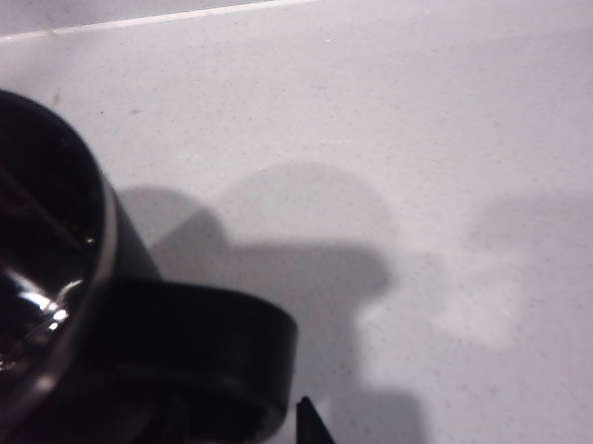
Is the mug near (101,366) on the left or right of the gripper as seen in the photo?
left
